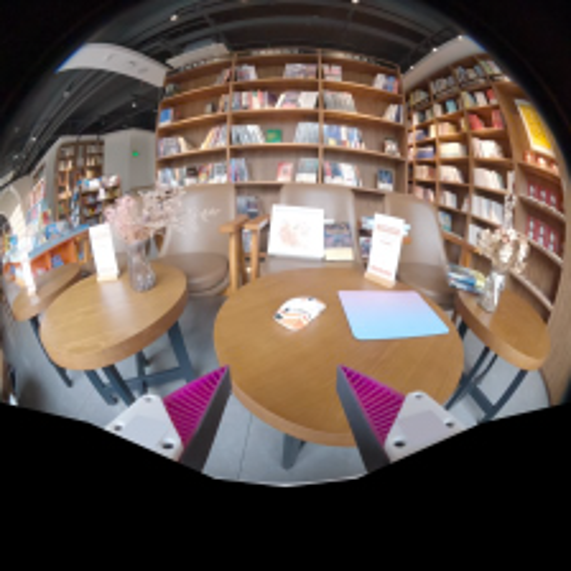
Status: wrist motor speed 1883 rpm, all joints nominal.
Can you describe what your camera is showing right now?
I see a room lined with wooden bookshelves, with chairs and round wooden tables holding signs, dried flowers and a few flat items, and my two gripper fingers in front.
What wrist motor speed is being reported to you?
1883 rpm
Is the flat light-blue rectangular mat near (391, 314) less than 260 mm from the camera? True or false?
False
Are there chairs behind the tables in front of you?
Yes, there are.
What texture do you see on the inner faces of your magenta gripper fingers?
They have a row of parallel ridges.
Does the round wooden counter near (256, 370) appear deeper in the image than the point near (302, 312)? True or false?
False
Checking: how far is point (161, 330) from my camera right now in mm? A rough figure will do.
~462 mm
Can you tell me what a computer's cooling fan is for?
It moves air over the hot parts to keep them from overheating.
